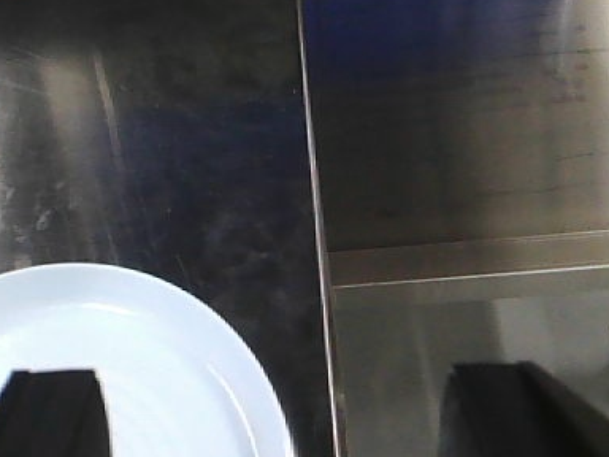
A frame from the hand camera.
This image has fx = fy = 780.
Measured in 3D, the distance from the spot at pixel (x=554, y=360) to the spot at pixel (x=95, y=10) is eighty-eight centimetres.
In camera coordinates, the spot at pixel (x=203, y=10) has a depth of forty-one centimetres.
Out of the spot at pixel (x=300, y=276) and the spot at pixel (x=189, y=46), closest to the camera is the spot at pixel (x=300, y=276).
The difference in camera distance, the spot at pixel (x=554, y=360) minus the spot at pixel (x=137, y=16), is seventy centimetres.
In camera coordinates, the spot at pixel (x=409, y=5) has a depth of ninety-nine centimetres.
